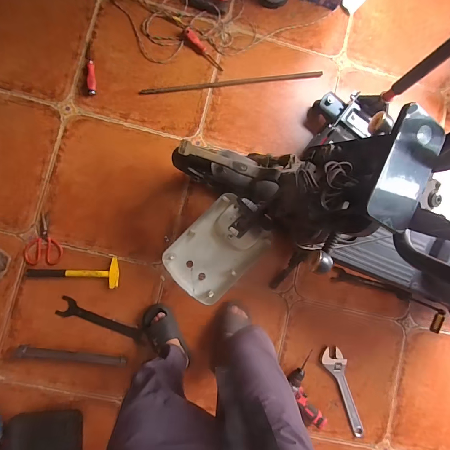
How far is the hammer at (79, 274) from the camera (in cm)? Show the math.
Edge pixels: (25, 273), (119, 273)
True size across the line of sight: about 34.4 cm
Size in pixels = 119 - 25 = 94 px
Focal length: about 310 px
Depth = focal length * true size / size in pixels = 310 * 34.4 / 94 = 113.4 cm
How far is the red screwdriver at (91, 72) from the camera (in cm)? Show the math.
Edge pixels: (90, 43), (90, 95)
True size across the line of sight: about 19.1 cm
Size in pixels = 95 - 43 = 52 px
Depth = focal length * true size / size in pixels = 310 * 19.1 / 52 = 113.9 cm
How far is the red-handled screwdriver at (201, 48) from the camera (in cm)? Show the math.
Edge pixels: (187, 27), (220, 71)
True size across the line of sight: about 20.8 cm
Size in pixels = sqrt((220 - 187)^2 + (71 - 27)^2) = 55 px
Depth = focal length * true size / size in pixels = 310 * 20.8 / 55 = 117.2 cm
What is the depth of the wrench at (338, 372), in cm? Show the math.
Edge pixels: (324, 348), (363, 435)
True size across the line of sight: about 37.2 cm
Size in pixels = sqrt((363 - 324)^2 + (435 - 348)^2) = 95 px
Depth = focal length * true size / size in pixels = 310 * 37.2 / 95 = 121.4 cm
